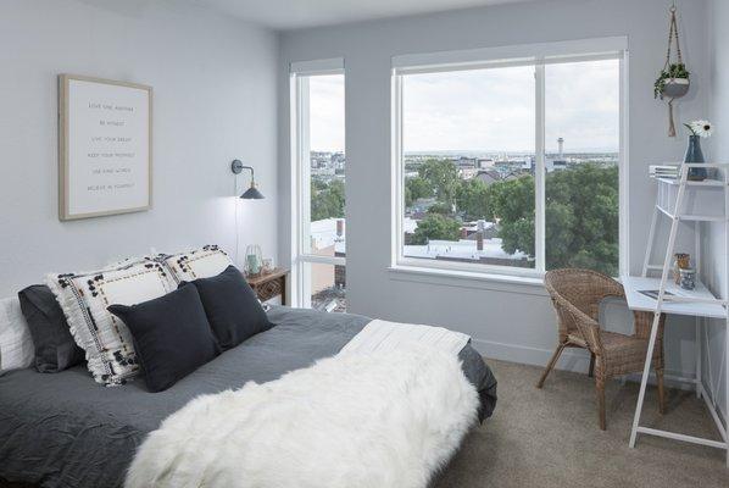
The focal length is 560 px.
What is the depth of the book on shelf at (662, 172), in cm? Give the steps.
Edge pixels: (648, 171), (680, 171)
Real size: about 18.6 cm
Size in pixels = 680 - 648 = 32 px
Depth = focal length * real size / size in pixels = 560 * 18.6 / 32 = 325.5 cm
